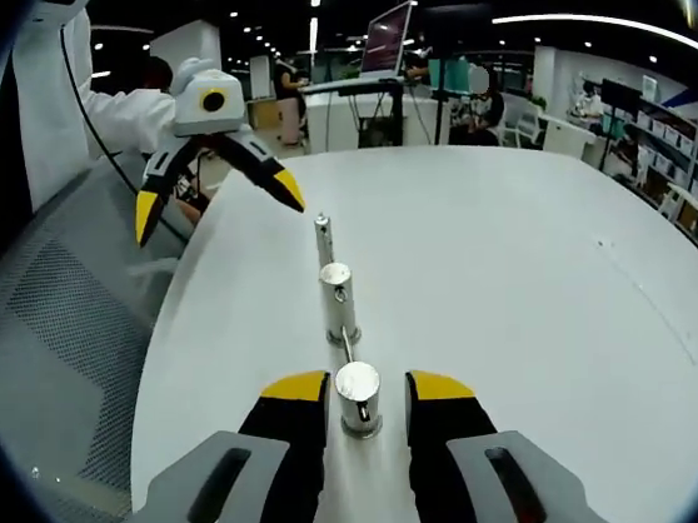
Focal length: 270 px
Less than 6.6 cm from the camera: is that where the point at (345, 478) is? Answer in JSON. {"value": false}
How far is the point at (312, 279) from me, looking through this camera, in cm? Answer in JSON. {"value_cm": 25.5}
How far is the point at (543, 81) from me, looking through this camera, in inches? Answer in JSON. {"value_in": 130.4}
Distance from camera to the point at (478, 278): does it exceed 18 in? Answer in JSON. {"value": false}
